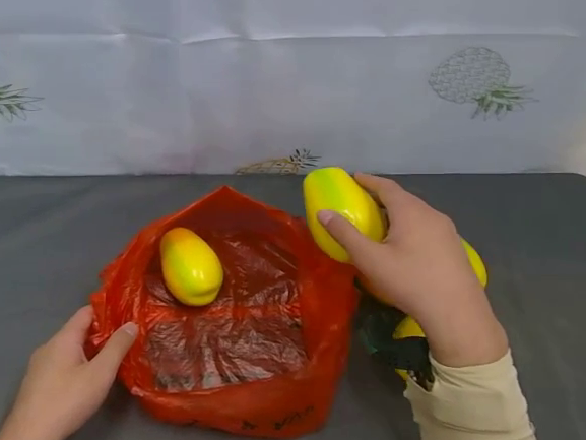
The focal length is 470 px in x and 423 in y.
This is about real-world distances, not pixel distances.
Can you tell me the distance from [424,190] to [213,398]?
0.432m

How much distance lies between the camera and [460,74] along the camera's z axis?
59.5 cm

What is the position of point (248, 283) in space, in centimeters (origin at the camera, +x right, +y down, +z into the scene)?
(-5.6, 8.7, 59.3)

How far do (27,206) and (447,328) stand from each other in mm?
554

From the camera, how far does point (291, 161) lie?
0.699 m

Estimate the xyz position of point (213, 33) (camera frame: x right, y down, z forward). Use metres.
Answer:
(-0.080, -0.216, 0.462)

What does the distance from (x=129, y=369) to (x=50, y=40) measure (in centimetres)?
38.3

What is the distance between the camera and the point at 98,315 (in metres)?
0.463

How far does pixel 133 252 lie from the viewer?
0.486 meters

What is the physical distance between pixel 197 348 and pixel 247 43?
381 millimetres

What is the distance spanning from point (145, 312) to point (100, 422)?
12.9cm

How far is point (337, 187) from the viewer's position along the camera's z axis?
0.468 metres

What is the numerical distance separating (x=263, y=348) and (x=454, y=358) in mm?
238

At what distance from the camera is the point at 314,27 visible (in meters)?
0.489

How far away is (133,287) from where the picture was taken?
510mm

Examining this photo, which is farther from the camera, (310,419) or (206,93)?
(206,93)

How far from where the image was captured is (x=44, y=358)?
398 mm

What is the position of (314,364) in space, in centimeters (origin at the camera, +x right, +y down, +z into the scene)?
(1.7, 14.8, 46.8)

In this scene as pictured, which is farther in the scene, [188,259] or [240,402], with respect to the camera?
[188,259]

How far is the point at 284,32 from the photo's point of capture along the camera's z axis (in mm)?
485
